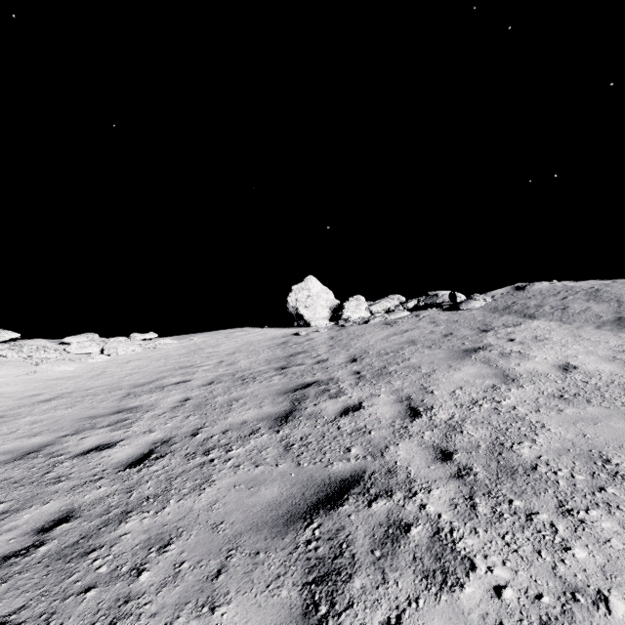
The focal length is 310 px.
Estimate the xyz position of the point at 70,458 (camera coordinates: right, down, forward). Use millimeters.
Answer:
(-3653, 2206, 4723)

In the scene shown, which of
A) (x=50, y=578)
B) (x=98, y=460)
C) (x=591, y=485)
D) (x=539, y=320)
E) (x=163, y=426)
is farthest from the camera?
(x=539, y=320)

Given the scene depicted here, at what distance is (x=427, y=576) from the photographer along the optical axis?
79.7 inches

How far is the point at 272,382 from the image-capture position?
7.91 m

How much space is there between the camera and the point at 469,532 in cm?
236

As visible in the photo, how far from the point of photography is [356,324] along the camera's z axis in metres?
15.4

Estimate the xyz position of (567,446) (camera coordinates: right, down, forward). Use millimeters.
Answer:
(2745, 1443, 3359)

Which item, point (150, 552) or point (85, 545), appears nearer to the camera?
point (150, 552)

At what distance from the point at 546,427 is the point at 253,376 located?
268 inches

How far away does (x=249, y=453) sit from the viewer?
428cm

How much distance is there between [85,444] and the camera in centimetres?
519

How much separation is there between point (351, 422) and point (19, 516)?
4.05m

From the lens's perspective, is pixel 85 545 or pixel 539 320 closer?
pixel 85 545

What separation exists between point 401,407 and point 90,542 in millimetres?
4235

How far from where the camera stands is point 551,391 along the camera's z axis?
16.3ft

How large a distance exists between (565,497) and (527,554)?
2.73 ft

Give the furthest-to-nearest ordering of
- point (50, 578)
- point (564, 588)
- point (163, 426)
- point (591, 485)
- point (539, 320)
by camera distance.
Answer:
point (539, 320) > point (163, 426) > point (591, 485) > point (50, 578) > point (564, 588)

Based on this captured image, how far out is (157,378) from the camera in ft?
32.4

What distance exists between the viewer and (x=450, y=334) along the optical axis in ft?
32.7

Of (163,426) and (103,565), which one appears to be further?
(163,426)

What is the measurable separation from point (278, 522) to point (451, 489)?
1.60m

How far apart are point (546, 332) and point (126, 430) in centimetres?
1012

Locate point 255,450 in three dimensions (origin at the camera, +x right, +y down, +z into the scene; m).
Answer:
(-0.80, 1.92, 4.35)
